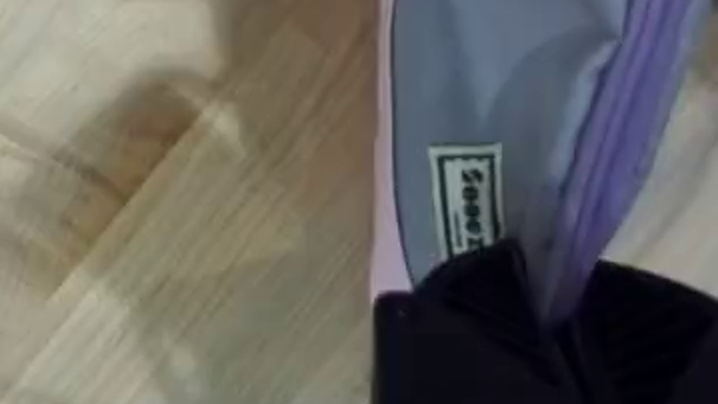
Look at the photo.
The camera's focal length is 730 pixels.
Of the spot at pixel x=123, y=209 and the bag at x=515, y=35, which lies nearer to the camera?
The bag at x=515, y=35
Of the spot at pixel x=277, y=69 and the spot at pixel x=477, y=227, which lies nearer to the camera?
The spot at pixel x=477, y=227
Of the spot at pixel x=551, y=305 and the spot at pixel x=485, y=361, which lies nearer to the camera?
The spot at pixel x=485, y=361
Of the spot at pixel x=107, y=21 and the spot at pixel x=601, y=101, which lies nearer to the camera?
The spot at pixel x=601, y=101
